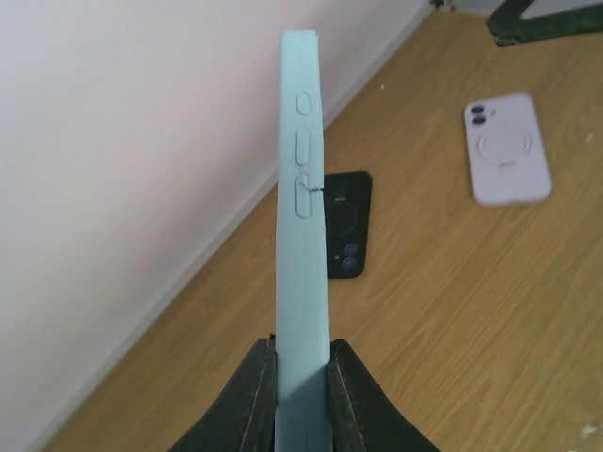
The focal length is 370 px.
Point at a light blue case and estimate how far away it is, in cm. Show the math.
Pixel: (298, 137)
Opposite edges: (277, 241), (325, 241)
Apparent size = 325 - 277 = 48 px
Actual size ≈ 1.2 cm
Distance from the camera = focal length * actual size / apparent size = 370 * 1.2 / 48 = 9.2 cm
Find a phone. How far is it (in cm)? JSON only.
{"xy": [349, 190], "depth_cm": 48.6}
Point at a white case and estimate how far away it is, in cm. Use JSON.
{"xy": [507, 157], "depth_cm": 41.9}
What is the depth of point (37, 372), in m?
0.477
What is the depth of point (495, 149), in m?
0.430
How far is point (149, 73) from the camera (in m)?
0.394
